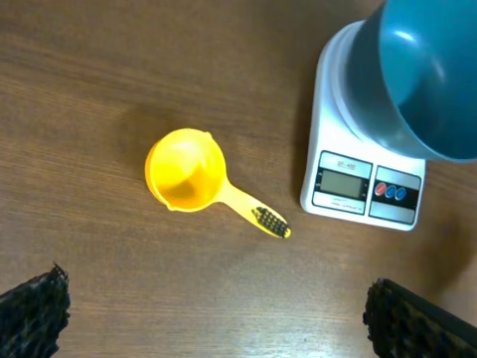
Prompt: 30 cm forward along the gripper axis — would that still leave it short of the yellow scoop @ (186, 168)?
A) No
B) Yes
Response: A)

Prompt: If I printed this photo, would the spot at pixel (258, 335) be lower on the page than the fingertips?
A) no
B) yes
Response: B)

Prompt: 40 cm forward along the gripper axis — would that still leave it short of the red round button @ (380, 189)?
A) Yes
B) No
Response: B)

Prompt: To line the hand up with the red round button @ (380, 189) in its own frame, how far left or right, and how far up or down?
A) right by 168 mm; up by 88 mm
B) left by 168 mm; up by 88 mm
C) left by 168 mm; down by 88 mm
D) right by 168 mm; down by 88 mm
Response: D)

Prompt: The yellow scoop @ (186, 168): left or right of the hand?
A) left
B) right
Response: A)

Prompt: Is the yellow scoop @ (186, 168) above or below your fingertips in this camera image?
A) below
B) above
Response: B)

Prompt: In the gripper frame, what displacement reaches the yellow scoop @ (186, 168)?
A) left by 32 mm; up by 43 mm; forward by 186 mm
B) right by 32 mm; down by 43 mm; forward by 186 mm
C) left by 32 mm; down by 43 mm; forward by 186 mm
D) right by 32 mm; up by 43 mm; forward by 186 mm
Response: C)

